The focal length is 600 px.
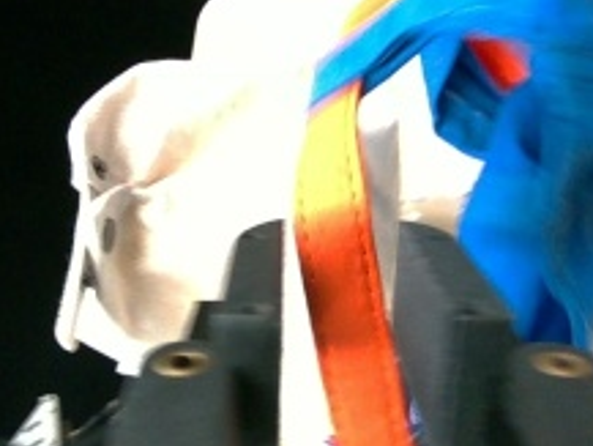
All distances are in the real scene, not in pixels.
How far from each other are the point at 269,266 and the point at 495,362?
36 mm

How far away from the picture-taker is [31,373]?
114.8 centimetres

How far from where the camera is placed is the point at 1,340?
111.8 centimetres

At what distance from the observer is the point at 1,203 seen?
1.13 meters

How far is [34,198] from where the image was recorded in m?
1.17

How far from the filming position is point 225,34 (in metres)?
0.67

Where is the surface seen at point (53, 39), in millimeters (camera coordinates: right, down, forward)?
(-495, -373, 1203)

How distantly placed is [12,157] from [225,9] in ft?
2.20

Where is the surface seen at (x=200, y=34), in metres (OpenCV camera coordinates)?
(-0.115, -0.226, 0.712)

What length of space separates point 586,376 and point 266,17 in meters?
0.59

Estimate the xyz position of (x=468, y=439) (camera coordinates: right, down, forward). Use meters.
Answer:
(0.022, 0.027, 0.075)

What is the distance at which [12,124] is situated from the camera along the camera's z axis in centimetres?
114.4

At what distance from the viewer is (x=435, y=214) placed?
15.20 inches

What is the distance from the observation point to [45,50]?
1191 millimetres

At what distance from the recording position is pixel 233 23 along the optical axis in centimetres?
65.8
